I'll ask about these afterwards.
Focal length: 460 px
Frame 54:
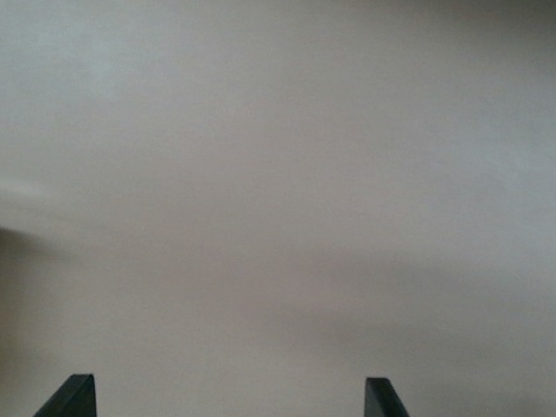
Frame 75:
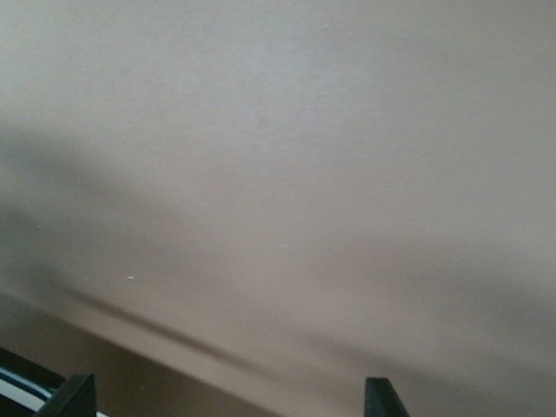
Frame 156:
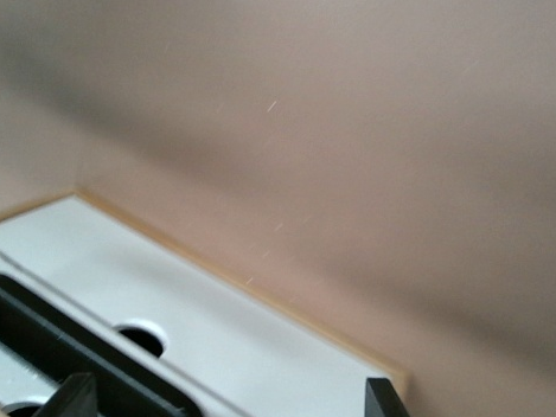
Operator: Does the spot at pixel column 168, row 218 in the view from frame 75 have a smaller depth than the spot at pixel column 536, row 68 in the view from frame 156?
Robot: no
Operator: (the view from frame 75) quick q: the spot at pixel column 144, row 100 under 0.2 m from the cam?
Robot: no
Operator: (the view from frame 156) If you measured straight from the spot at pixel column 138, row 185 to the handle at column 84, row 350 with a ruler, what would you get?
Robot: 0.178 m
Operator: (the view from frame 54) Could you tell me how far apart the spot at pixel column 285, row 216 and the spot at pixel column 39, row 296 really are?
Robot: 0.307 m
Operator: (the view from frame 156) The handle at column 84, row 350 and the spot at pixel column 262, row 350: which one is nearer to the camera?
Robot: the handle at column 84, row 350
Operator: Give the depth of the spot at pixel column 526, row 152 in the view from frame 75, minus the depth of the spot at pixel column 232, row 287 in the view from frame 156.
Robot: -0.093 m
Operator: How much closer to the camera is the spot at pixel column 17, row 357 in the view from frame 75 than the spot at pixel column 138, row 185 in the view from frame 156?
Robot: 0.177 m
